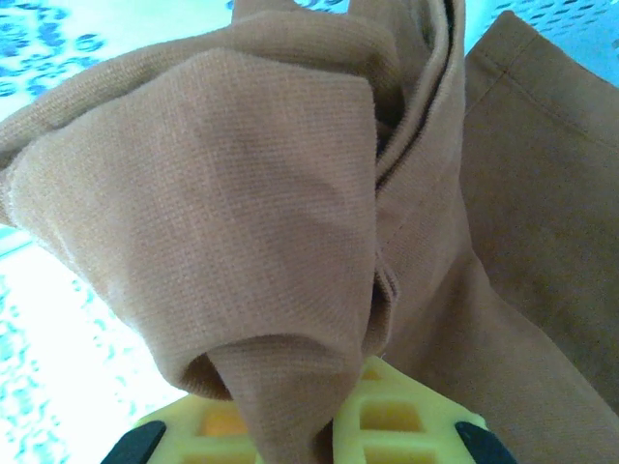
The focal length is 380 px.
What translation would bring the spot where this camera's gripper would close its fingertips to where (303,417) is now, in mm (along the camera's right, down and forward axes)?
(-2, -7, -35)

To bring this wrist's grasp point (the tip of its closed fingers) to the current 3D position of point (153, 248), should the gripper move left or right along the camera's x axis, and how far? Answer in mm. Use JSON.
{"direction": "left", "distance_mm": 22}

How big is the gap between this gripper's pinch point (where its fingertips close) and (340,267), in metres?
0.05

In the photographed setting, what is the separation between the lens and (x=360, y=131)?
58 mm

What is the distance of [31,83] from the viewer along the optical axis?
0.21 m

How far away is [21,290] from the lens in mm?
295

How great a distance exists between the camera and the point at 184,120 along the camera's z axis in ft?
0.16

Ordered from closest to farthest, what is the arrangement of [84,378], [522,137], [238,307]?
[238,307] < [522,137] < [84,378]

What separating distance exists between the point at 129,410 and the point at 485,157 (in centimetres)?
32.1

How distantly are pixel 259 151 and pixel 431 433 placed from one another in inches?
2.01

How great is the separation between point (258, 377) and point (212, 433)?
0.057 feet

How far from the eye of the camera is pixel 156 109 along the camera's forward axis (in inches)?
2.02

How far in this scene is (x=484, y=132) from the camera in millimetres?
188

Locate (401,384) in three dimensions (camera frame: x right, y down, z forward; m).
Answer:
(0.018, 0.030, 0.076)

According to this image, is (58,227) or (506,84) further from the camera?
(506,84)

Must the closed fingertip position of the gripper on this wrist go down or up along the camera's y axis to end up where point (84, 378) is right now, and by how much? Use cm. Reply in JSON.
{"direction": "down", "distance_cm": 7.8}

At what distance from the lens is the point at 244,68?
50 mm

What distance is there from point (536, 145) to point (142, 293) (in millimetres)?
194

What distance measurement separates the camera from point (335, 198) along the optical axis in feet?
0.19

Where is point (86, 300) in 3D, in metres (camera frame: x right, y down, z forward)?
(-0.185, 0.053, 0.312)

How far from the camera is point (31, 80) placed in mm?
211

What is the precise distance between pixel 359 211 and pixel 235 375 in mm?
31

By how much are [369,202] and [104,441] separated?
33.5 cm

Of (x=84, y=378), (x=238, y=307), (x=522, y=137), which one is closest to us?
(x=238, y=307)

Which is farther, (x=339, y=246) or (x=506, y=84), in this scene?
(x=506, y=84)

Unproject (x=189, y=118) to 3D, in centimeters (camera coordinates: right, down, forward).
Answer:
(-1.6, -1.5, 5.0)

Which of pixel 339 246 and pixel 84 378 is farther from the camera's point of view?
pixel 84 378
